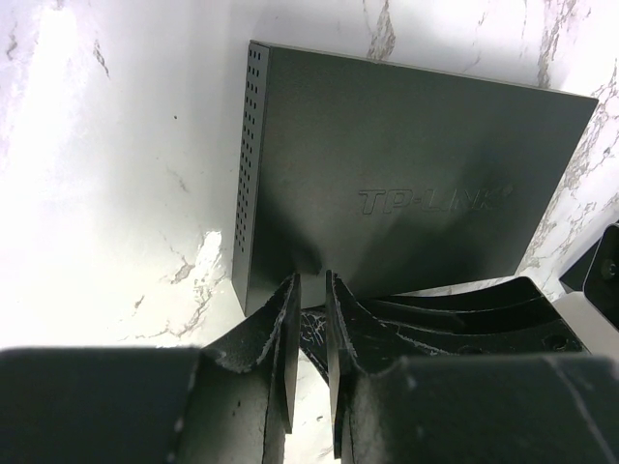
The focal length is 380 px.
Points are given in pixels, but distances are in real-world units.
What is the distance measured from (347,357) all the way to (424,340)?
0.099 metres

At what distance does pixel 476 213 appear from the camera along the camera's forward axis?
0.578 ft

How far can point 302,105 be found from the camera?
0.387 feet

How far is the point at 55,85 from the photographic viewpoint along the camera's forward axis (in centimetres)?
11.1

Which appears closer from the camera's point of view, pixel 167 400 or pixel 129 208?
pixel 167 400

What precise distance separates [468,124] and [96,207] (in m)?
0.142

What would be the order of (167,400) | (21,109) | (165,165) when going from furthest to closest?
(165,165)
(21,109)
(167,400)

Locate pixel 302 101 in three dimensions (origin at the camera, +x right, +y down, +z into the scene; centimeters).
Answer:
(-0.4, -4.1, 11.7)

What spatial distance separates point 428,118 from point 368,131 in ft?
0.085

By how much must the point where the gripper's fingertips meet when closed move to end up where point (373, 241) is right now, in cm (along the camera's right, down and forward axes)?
(2.6, -1.5, 0.9)

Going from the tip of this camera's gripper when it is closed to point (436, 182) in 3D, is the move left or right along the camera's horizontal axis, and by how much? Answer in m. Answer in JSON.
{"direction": "right", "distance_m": 0.052}

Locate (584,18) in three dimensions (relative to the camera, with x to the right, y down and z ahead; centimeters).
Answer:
(12.8, -10.2, 17.9)

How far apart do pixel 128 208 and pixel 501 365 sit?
135mm

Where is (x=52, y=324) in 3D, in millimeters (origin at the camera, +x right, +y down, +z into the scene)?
(-102, 35, 147)

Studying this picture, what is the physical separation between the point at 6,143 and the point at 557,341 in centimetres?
20.6

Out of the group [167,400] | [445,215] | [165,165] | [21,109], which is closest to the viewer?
[167,400]

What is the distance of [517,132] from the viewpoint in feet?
0.530

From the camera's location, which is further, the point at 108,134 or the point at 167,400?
the point at 108,134

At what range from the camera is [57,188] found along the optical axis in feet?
0.408

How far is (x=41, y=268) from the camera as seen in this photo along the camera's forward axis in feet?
0.441

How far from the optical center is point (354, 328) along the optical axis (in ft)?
0.297

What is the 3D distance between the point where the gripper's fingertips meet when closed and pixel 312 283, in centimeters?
0.7

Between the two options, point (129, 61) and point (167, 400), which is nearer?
point (167, 400)

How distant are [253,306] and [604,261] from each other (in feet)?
0.566

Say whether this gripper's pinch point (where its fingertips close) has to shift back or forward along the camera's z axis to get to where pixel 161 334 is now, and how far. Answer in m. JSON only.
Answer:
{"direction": "forward", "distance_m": 0.020}

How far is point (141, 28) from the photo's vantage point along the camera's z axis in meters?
0.112

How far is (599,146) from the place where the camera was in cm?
23.3
